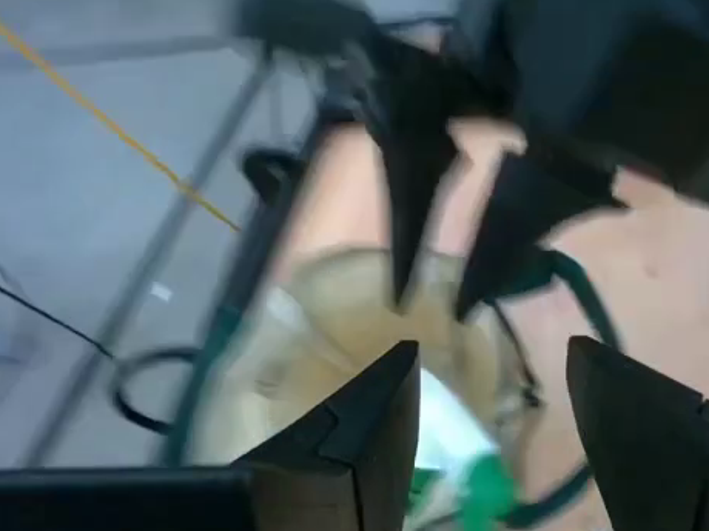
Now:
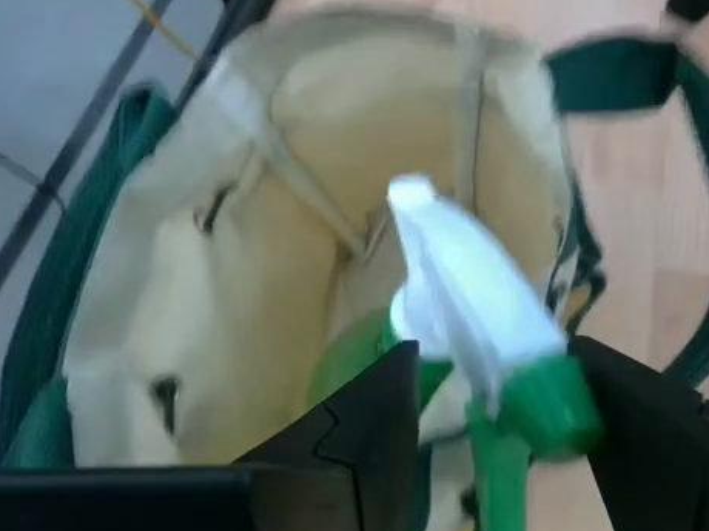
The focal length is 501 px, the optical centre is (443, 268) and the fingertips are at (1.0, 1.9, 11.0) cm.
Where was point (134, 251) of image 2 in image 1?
[221, 416]
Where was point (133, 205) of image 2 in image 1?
[218, 387]
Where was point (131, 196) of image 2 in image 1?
[215, 379]
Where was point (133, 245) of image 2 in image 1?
[219, 412]
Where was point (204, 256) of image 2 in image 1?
[267, 412]
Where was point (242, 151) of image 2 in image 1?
[290, 342]
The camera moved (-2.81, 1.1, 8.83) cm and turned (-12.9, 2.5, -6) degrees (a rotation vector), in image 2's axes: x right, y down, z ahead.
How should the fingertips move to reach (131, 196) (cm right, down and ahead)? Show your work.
Match in image 1: (215, 379)
Lens distortion: small
With the camera's turn undone = (215, 379) rotated by (12.9, -2.5, 6) degrees = (188, 240)
Shift in x = 188 - 131 = 57 px
Pixels from centre = 188 - 443 = -255 px
Depth = (focal length * move right - pixels from centre * move ahead) / shift = (501 * (-2.81) - (-255) * 8.83) / 57 = (-1407.81 - (-2251.65)) / 57 = 843.84 / 57 = 14.8 cm
Right of the camera = (x - centre x) * depth / focal length = (131 - 443) * 14.8 / 501 = -9.2 cm
Down from the camera = (y - centre y) * depth / focal length = (196 - 268) * 14.8 / 501 = -2.1 cm
From the fingertips = (right, down, depth) - fingertips = (-9.2, -2.1, 14.8) - (1.0, 1.9, 11.0) = (-10.2, -4.0, 3.8) cm
If I closed now, would that point be between the fingertips? no
